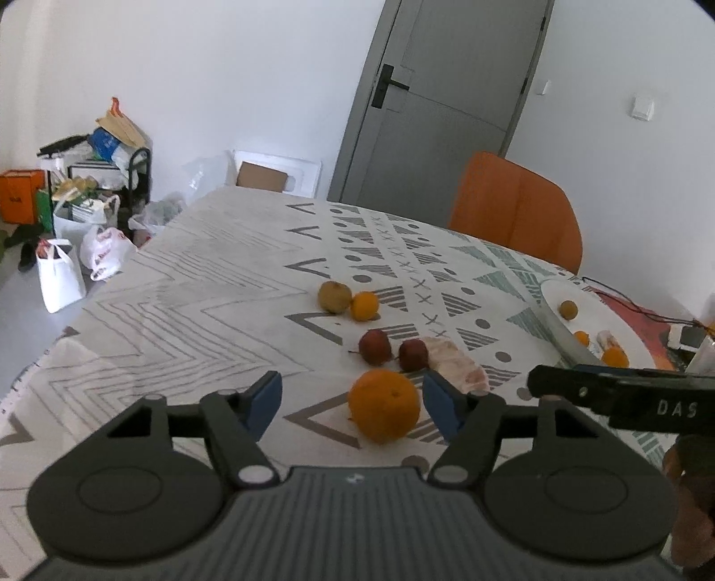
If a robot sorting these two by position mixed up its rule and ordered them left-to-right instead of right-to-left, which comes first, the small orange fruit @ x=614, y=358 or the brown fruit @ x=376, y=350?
the brown fruit

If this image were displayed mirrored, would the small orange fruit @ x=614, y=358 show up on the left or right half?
left

